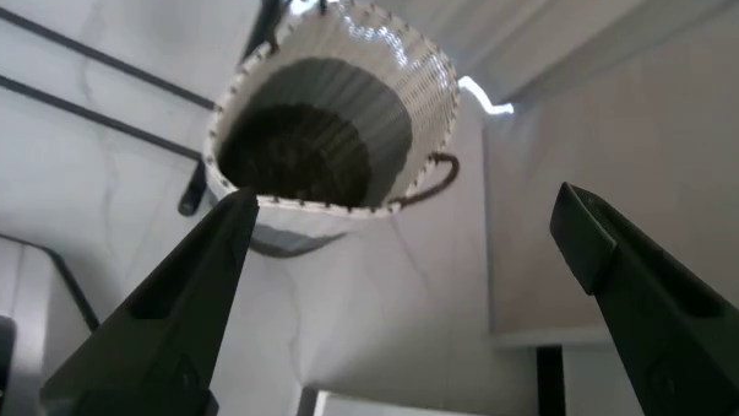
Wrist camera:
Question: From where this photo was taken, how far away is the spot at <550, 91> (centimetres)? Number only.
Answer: 129.7

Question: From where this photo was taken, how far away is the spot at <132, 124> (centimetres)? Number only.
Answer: 88.5

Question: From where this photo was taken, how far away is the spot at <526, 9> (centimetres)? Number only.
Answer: 105.9

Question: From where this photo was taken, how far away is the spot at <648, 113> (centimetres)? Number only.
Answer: 103.1

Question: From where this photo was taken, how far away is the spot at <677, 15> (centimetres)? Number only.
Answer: 99.0

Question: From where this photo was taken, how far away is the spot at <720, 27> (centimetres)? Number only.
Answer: 93.9

